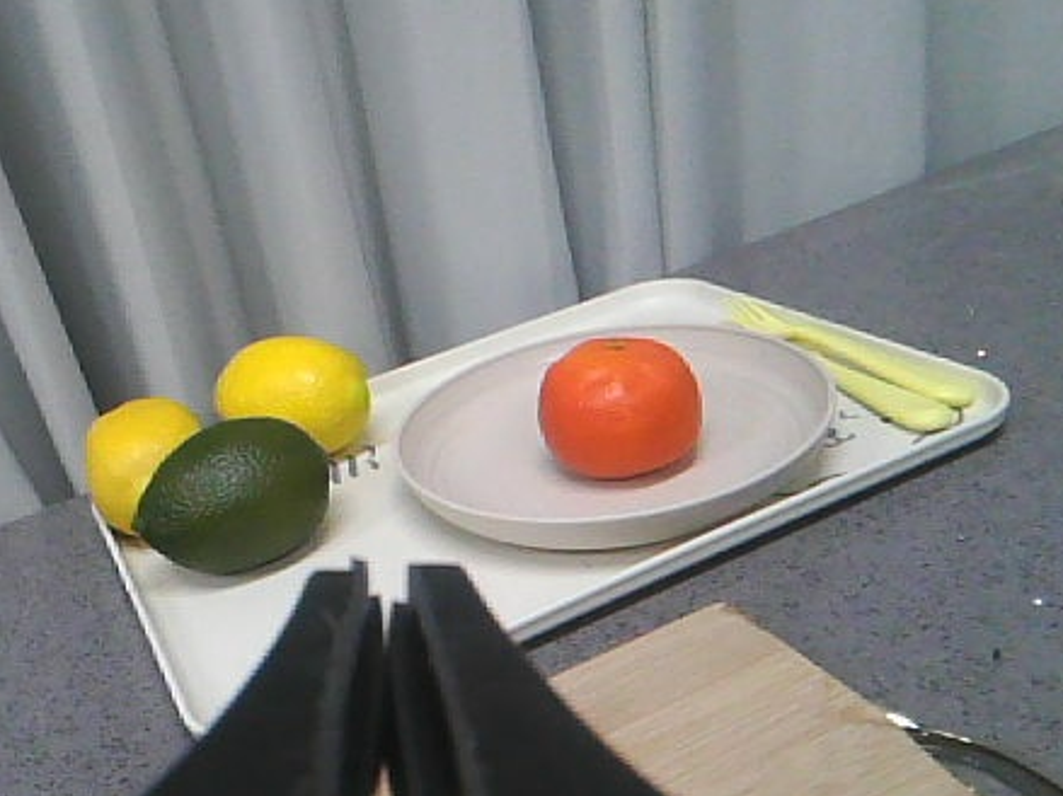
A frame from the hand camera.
Question: With sorted(objs, key=lambda o: -o.x), would the wooden cutting board located at (713, 710) appear after or before a detection at the image's centre column?
a) after
b) before
Answer: b

Question: Because of the dark green lime, which side of the frame is the risky lane, left or right?
a) left
b) right
Answer: a

